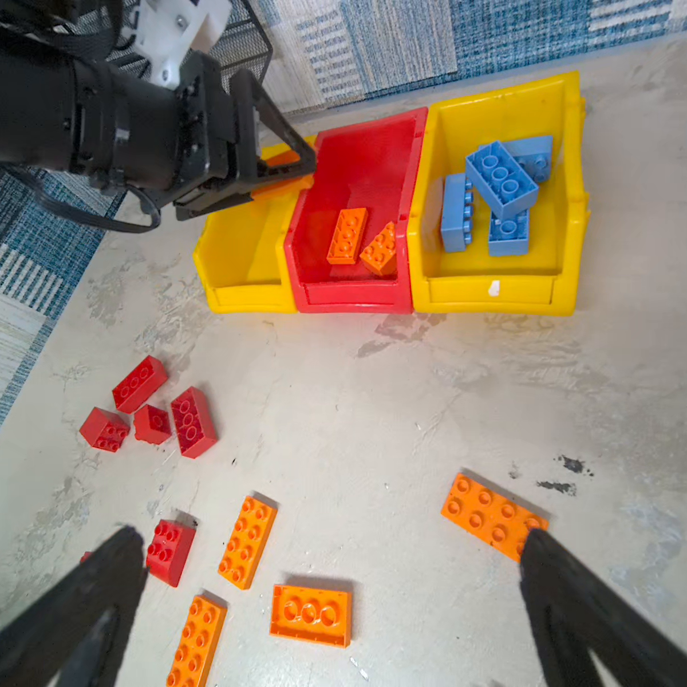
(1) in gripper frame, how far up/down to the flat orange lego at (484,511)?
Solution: It's 13.8 cm down.
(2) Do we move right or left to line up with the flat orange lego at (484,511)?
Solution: Looks like right.
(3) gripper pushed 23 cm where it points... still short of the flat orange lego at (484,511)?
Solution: No
